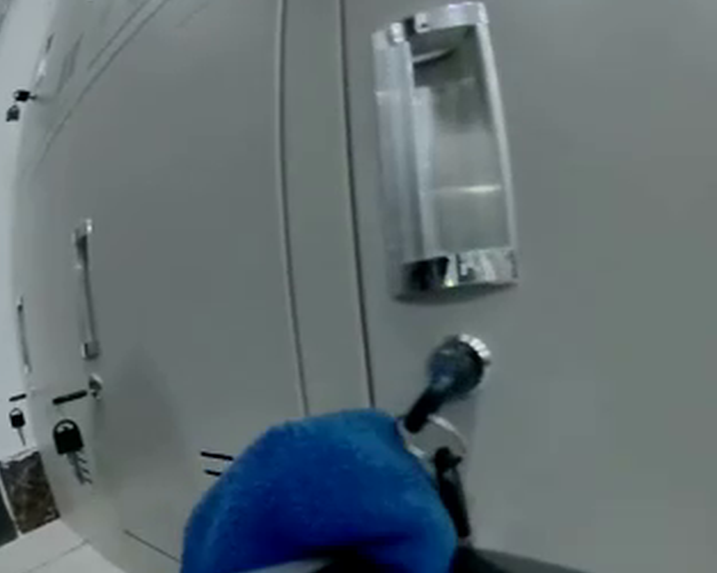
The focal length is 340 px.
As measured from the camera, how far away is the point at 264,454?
0.08 metres

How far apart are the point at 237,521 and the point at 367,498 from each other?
34mm

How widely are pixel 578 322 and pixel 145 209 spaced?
9.17 inches

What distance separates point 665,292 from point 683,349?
0.059 feet

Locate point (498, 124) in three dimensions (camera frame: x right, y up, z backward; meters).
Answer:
(0.043, 0.054, -0.106)

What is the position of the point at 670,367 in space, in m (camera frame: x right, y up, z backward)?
(0.090, -0.019, -0.075)

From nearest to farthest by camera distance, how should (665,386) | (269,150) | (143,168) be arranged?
(665,386) → (269,150) → (143,168)

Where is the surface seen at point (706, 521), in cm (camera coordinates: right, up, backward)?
(11.2, -6.9, -6.0)

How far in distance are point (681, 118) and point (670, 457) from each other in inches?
4.15

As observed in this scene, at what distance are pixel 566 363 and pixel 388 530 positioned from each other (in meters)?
0.07

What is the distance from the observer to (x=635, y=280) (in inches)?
3.25

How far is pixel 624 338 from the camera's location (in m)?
0.08

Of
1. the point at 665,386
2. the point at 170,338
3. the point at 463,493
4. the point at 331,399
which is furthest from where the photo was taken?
the point at 170,338

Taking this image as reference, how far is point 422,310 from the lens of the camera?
0.378 feet

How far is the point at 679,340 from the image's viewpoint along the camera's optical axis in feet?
0.24

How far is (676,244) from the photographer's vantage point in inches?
3.03

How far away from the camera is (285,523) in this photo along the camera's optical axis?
72 mm

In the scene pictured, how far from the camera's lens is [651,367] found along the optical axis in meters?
0.08

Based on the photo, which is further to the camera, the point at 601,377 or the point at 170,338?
the point at 170,338

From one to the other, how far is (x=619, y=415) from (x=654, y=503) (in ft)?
0.11

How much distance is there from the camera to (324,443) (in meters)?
0.08

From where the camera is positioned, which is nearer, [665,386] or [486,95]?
[665,386]

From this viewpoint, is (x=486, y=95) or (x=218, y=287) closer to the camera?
(x=486, y=95)
